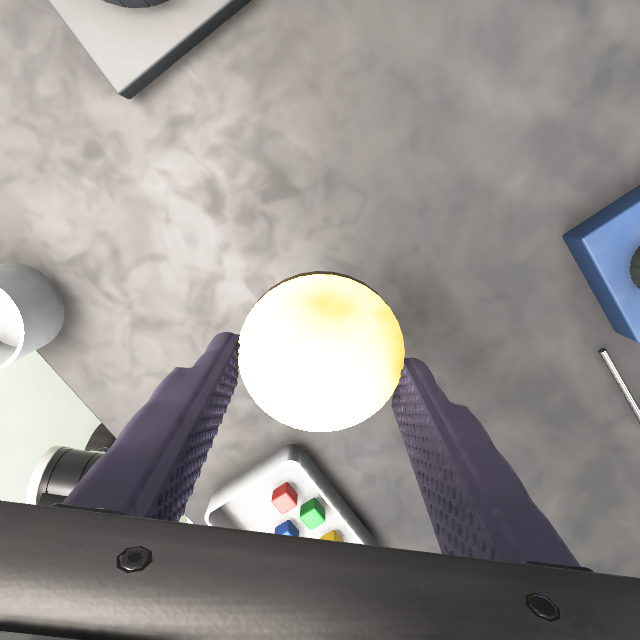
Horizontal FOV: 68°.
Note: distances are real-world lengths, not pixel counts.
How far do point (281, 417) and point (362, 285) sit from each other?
2.65 inches

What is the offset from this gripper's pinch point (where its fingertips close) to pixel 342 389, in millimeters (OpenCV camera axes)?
(10, 7, -6)

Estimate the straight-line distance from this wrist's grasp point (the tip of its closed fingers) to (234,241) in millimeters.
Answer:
165

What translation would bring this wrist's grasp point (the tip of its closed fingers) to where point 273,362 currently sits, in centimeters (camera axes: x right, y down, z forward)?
(-1.9, -0.5, -1.0)

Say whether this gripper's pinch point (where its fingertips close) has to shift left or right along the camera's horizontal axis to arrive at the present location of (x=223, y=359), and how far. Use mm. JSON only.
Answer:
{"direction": "left", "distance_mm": 34}

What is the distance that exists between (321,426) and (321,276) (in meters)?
0.07

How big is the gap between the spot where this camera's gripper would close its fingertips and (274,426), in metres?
0.18

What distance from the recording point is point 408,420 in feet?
0.58

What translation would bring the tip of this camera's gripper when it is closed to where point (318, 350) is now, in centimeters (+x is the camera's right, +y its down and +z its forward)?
(0.0, -1.0, -1.1)

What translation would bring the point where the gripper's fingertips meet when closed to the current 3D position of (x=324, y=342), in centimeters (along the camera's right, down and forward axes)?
(0.3, -1.3, -1.2)

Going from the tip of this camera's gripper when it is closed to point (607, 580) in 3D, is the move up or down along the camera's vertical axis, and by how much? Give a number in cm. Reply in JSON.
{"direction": "down", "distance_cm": 1.9}

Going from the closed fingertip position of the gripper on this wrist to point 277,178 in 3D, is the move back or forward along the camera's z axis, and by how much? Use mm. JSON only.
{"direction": "forward", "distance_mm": 120}

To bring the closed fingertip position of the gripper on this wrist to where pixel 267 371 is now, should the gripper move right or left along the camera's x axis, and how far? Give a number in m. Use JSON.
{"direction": "left", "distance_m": 0.021}

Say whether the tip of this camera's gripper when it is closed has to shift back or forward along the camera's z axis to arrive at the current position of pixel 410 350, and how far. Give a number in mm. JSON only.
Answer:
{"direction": "forward", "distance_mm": 154}

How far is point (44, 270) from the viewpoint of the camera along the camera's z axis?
343mm

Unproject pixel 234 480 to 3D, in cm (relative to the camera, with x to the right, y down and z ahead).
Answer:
(-6.9, 12.9, 37.9)

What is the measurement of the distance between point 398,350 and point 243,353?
0.213 feet

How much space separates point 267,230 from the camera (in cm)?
33.6

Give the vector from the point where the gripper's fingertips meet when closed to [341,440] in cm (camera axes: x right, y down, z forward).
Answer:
(1.8, 7.5, 17.3)

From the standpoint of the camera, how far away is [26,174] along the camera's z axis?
325mm
